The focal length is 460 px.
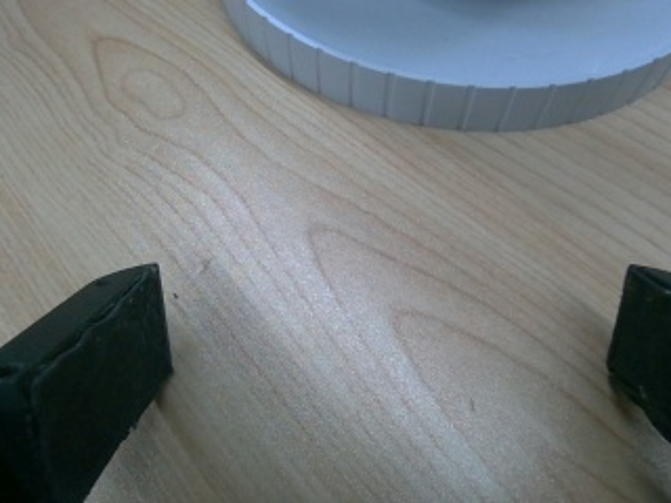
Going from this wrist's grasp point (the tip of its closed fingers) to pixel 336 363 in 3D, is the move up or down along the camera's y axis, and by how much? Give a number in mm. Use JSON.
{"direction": "down", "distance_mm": 17}

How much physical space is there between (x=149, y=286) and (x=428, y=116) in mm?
82

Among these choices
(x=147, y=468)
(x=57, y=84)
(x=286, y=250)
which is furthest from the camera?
(x=57, y=84)

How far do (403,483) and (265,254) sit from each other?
0.184 feet

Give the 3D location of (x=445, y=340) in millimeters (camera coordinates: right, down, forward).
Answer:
(23, 19, 96)

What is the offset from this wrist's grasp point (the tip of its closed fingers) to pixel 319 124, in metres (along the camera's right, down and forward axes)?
(-0.016, -0.041, 0.013)

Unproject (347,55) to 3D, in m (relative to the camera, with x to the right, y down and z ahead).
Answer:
(0.003, -0.050, 0.116)

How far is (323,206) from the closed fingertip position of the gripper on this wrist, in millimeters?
23

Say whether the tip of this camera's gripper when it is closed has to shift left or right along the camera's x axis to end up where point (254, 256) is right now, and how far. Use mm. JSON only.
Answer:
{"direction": "left", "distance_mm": 31}

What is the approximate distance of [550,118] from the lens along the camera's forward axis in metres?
0.12

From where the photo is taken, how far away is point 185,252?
0.354 feet

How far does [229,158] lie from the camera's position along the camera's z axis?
0.12 metres

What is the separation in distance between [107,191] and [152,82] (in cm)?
3.8

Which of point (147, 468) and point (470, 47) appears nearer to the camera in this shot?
point (147, 468)

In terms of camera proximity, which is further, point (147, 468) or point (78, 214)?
point (78, 214)

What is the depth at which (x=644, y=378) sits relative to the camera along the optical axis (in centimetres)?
7.4

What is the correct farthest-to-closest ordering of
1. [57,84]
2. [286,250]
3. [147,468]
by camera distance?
1. [57,84]
2. [286,250]
3. [147,468]

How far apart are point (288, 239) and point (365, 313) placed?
0.03m

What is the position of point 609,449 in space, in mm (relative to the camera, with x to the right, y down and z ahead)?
(53, 38, 86)

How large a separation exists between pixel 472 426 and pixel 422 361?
0.051 ft

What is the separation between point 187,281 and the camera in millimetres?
104

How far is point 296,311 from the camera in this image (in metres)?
0.10

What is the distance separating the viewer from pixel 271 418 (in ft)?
0.30

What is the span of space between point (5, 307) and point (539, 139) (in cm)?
13.6

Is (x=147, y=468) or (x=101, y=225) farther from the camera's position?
(x=101, y=225)

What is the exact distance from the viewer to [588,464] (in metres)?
0.09

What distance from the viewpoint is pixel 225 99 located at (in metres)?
0.13
